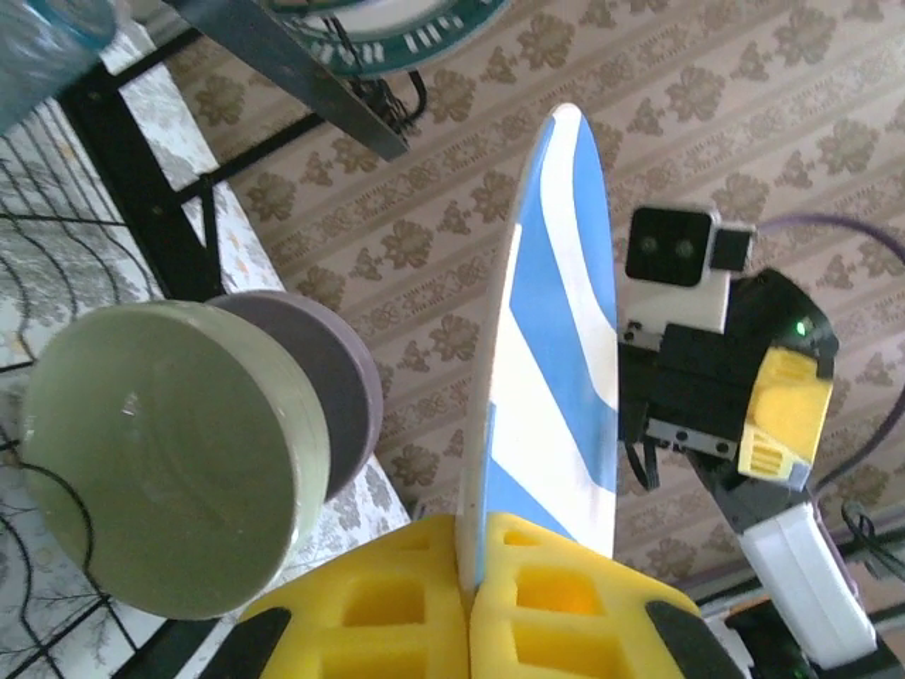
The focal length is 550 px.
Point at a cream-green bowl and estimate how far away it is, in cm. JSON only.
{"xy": [156, 467], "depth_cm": 29.8}
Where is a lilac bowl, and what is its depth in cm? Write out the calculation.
Pixel: (333, 382)
Edges: (267, 291), (367, 458)
Size in pixels = sqrt((367 - 267)**2 + (458 - 291)**2) = 195 px
True size ~ 12.6 cm
Depth = focal length * true size / size in pixels = 550 * 12.6 / 195 = 35.5 cm
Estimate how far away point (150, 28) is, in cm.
68.8
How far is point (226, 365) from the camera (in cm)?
23.9
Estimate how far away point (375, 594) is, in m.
0.072
